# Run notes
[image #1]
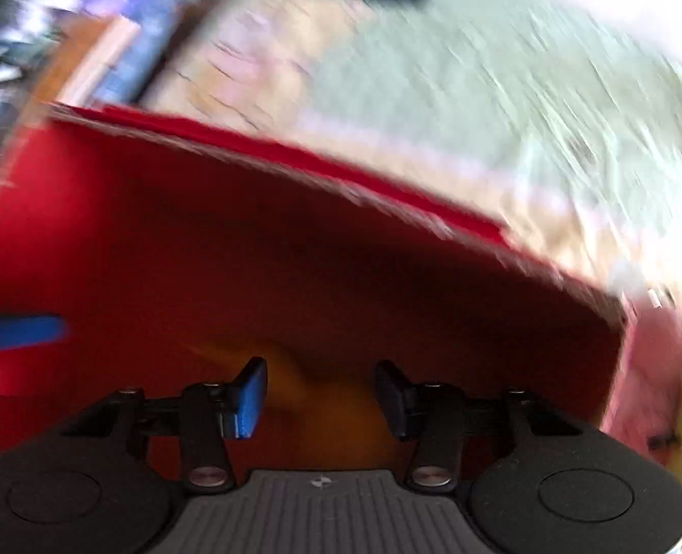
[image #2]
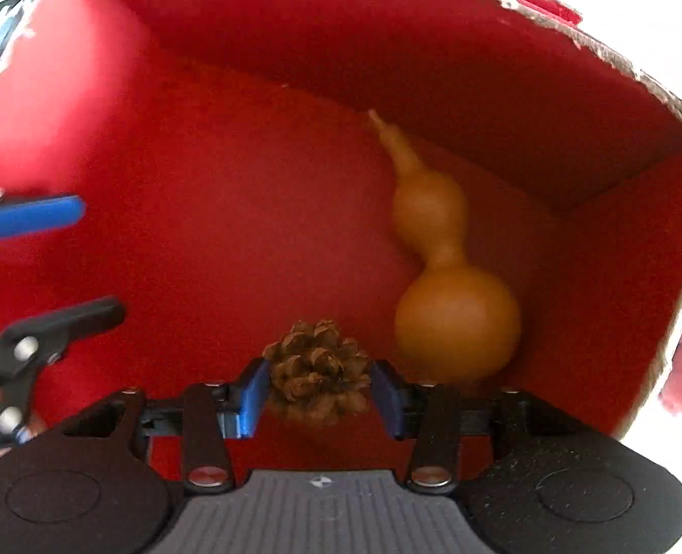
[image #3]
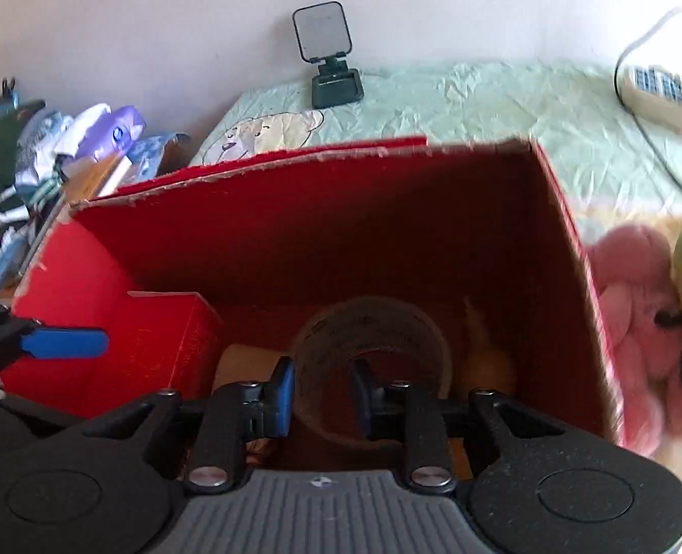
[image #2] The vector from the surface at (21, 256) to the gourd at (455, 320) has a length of 27cm.
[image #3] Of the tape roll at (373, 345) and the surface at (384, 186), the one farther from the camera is the tape roll at (373, 345).
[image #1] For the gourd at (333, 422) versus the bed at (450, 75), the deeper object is the bed.
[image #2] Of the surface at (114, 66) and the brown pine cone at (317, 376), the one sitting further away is the surface at (114, 66).
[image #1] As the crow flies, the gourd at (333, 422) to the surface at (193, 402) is 14cm.
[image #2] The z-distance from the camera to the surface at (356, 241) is 20cm.
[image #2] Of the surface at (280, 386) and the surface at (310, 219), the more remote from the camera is the surface at (310, 219).
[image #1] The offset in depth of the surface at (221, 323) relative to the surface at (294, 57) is -7cm.
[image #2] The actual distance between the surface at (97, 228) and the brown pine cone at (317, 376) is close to 21cm.
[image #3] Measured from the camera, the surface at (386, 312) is 20cm away.
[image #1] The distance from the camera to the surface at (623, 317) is 9cm.
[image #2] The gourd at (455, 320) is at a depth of 15cm.
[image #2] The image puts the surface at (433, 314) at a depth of 16cm.
